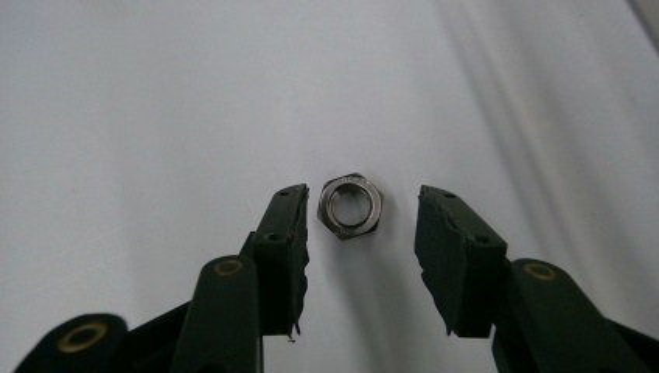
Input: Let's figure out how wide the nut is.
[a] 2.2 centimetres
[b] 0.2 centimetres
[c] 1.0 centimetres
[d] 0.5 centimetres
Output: [a]
